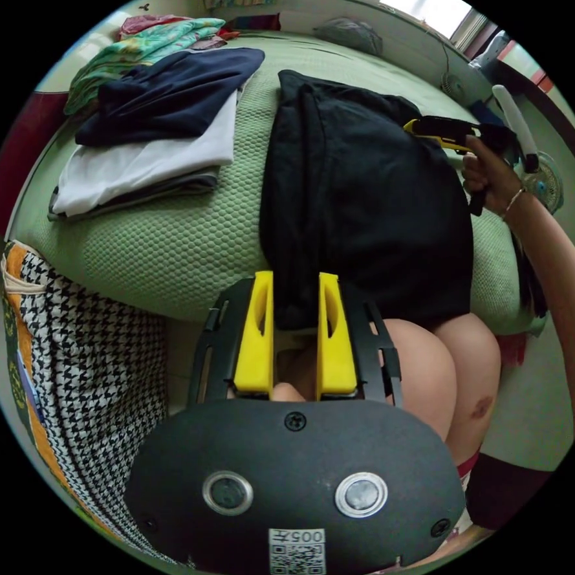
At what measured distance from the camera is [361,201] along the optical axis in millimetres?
193

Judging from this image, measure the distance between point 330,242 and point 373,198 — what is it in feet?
0.283

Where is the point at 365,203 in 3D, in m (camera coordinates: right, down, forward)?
(0.093, -0.102, 0.193)

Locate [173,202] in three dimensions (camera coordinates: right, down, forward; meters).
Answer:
(-0.136, -0.098, 0.176)

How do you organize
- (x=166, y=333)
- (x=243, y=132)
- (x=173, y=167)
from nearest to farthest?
(x=173, y=167) → (x=243, y=132) → (x=166, y=333)

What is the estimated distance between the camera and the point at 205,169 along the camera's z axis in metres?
0.164

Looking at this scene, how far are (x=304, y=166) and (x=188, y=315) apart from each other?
23.7 cm

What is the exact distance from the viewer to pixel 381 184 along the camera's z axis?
19.6 cm

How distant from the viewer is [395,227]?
0.617 feet

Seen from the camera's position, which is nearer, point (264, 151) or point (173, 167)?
point (173, 167)

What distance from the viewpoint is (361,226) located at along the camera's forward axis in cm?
19.0

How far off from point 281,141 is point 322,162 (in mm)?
57

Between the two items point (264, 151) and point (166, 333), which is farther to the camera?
point (166, 333)

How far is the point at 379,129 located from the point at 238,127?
0.221 meters

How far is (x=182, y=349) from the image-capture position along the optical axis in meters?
0.605

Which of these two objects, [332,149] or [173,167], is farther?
[332,149]

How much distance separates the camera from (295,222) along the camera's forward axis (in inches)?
7.22

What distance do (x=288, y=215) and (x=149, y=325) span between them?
568 millimetres

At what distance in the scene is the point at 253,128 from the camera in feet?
0.627

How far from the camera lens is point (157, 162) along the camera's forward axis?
0.529ft

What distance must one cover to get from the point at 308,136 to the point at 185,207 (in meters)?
0.175

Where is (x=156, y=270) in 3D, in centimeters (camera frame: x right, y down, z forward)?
(-15.3, -1.9, 18.1)

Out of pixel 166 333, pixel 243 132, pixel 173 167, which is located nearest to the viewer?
pixel 173 167
